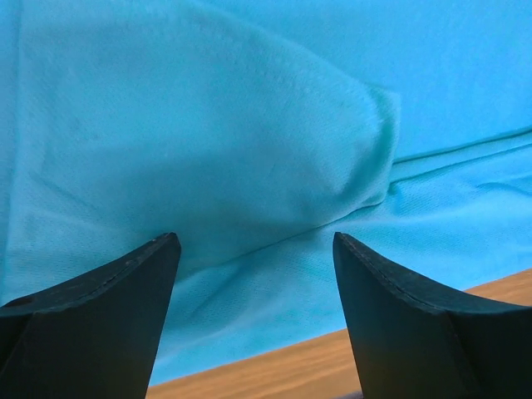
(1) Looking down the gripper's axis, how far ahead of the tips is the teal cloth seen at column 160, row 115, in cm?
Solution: about 2.9 cm
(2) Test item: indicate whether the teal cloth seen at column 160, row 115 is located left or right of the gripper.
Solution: left
